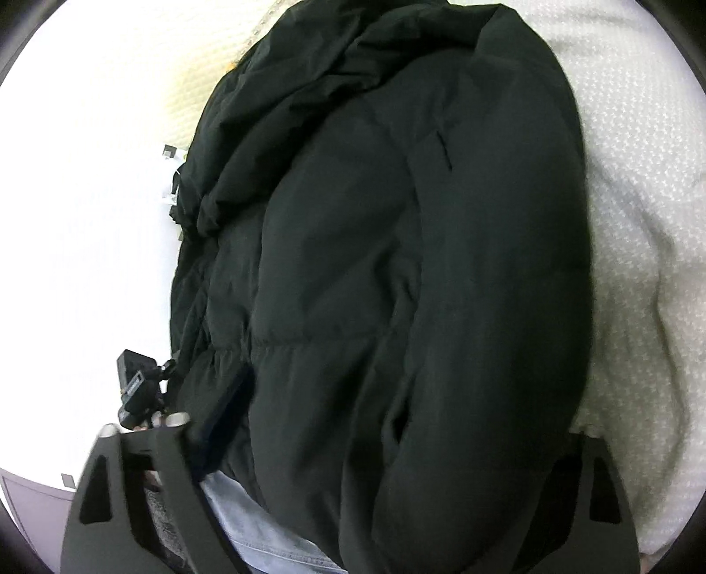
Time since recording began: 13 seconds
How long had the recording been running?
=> 13 seconds
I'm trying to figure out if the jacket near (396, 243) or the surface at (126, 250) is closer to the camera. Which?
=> The jacket near (396, 243)
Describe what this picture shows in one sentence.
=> A wide-angle view shows a large piece of black padded clothing filling the middle, with pale textured fabric on the right, a bright white area on the left and dark gripper fingers at the bottom.
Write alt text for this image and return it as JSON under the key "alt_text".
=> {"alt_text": "Black padded garment seen close up between dark gripper fingers, with light textured fabric beside it"}
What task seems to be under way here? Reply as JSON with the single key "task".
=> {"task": "handling a piece of clothing, perhaps to fold or arrange it"}
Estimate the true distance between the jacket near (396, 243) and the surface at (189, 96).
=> 55 in
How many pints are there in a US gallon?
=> There are 8 pints in a US gallon.
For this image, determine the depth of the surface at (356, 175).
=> 7 in
